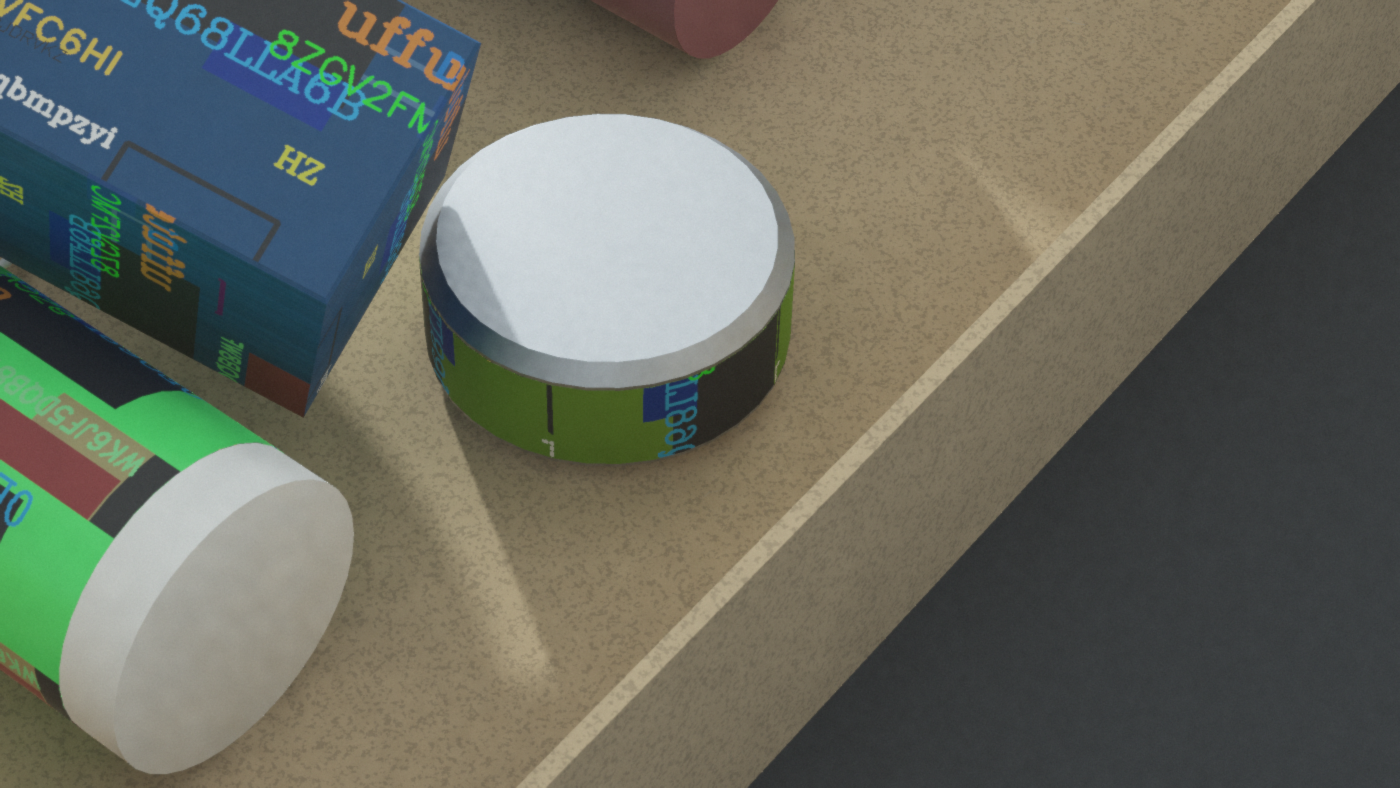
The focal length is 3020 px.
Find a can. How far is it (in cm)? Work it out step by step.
Location: (607, 289)
Opposite edges: (421, 290), (792, 290)
Apparent size = 792 - 421 = 371 px
Real size ≈ 8.3 cm
Depth = focal length * real size / apparent size = 3020 * 8.3 / 371 = 67.6 cm
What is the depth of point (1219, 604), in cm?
66.4
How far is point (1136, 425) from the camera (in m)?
0.697
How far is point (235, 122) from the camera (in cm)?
60.7
